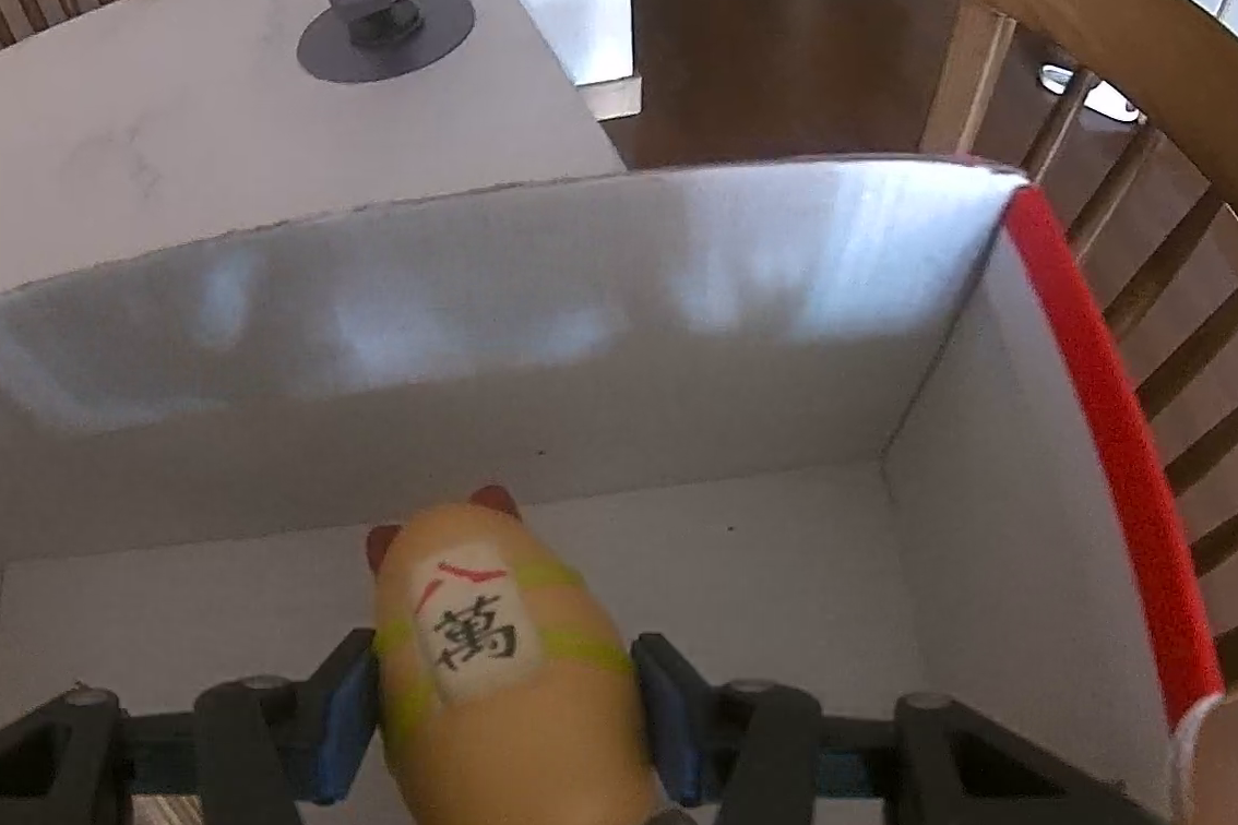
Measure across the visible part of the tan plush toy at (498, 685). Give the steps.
Real span ≈ 3.8 cm
Endpoints: (384, 728), (619, 640)
Span in pixels = √((619 - 384)² + (728 - 640)²) = 251 px
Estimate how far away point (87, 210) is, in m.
0.31
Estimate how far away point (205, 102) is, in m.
0.33
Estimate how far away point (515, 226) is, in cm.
13.0
